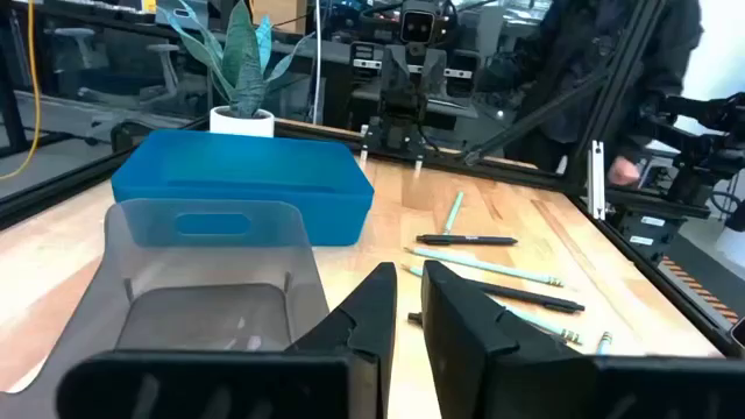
**Question:** Which sideways error, right or left from the camera's view, does the black pen @ (431, 239) have when the gripper is the reference?
[A] right [B] left
**Answer:** A

**Question:** With the gripper at the image centre, which of its sides is more likely to bump the light blue pencil @ (541, 278), left or right?
[A] right [B] left
**Answer:** A

